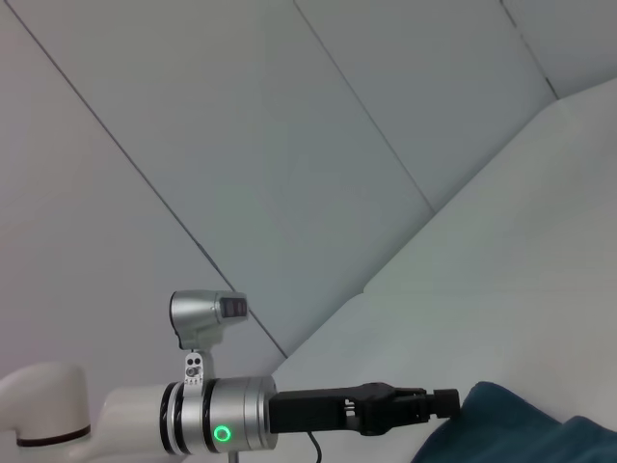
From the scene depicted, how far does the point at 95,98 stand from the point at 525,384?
0.669m

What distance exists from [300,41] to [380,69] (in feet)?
0.512

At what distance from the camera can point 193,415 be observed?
0.469 metres

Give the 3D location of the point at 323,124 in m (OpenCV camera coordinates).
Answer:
(0.016, -0.184, 0.983)

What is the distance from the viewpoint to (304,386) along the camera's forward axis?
79.1 cm

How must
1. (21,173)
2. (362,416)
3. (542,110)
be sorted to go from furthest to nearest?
(542,110), (21,173), (362,416)

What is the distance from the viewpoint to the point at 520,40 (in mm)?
1158

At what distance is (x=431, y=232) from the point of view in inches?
38.89

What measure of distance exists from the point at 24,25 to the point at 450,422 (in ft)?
2.399

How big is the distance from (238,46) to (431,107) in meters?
0.373

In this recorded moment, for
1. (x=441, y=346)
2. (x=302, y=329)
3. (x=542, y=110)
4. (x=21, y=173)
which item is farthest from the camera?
(x=542, y=110)

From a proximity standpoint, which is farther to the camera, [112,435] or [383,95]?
[383,95]

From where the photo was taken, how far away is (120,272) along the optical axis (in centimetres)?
83.9

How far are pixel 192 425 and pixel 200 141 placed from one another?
0.523 metres

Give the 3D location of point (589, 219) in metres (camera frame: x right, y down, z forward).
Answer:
(0.318, -0.017, 0.680)

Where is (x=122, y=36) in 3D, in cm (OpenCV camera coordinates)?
(-27.4, -28.4, 84.7)

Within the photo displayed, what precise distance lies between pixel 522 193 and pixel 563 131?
0.193 meters

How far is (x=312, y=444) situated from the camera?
0.648m

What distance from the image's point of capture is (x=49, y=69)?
806 mm

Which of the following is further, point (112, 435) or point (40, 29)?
point (40, 29)

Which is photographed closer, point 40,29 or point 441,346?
point 441,346

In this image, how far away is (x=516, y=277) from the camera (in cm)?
67.4

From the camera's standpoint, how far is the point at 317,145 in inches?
38.48
